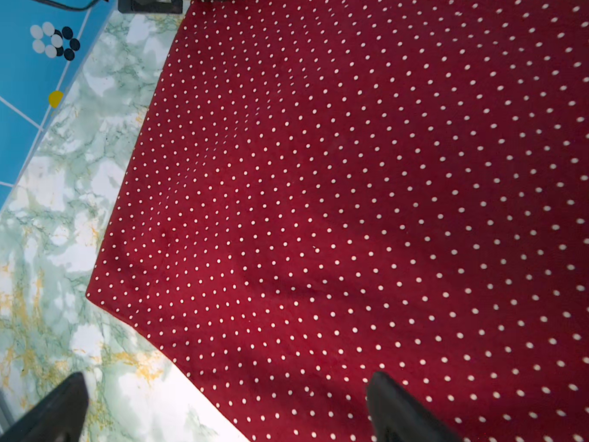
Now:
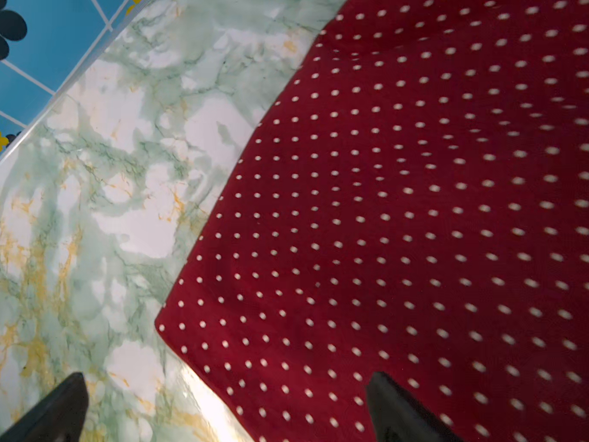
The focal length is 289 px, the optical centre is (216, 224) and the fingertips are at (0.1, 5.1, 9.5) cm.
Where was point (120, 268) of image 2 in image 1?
[68, 284]
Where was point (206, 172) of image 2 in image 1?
[107, 208]
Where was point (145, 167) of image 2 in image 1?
[73, 217]
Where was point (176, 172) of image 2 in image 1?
[90, 214]
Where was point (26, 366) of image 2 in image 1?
[24, 369]
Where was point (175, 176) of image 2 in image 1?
[90, 216]
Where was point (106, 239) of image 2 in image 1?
[57, 270]
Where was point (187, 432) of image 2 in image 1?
[120, 364]
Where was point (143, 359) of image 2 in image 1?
[90, 333]
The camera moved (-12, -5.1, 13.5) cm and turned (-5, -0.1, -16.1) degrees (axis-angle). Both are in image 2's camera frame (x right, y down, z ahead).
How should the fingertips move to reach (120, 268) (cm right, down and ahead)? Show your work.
In image 1: (68, 284)
Lens distortion: small
Corrected for the turn = (68, 284) rotated by (5, 0.1, 16.1) degrees = (63, 216)
Parallax in x = 63 - 120 = -57 px
Pixels from centre = 63 - 216 = -153 px
Depth = (focal length · move right - pixels from centre · move ahead) / parallax = (289 · (-12) - (-153) · 13.5) / (-57) = (-3468 - (-2065.5)) / (-57) = -1402.5 / (-57) = 24.6 cm
Right of the camera ≈ -8.2 cm
Down from the camera ≈ 3.5 cm
Offset = (right, down, depth) - fingertips = (-8.2, 3.5, 24.6) - (0.1, 5.1, 9.5) = (-8.3, -1.6, 15.1) cm
Between the fingers? no
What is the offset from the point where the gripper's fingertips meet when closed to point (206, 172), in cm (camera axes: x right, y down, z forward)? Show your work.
In image 1: (107, 208)
Lens distortion: small
Corrected for the turn = (107, 208) rotated by (5, 0.1, 16.1) degrees = (118, 153)
Parallax in x = 118 - 206 = -88 px
Pixels from centre = 118 - 216 = -98 px
Depth = (focal length · move right - pixels from centre · move ahead) / parallax = (289 · (-12) - (-98) · 13.5) / (-88) = (-3468 - (-1323)) / (-88) = -2145 / (-88) = 24.4 cm
Right of the camera ≈ -0.9 cm
Down from the camera ≈ -4.1 cm
Offset = (right, down, depth) - fingertips = (-0.9, -4.1, 24.4) - (0.1, 5.1, 9.5) = (-1.0, -9.2, 14.9) cm
Between the fingers? no
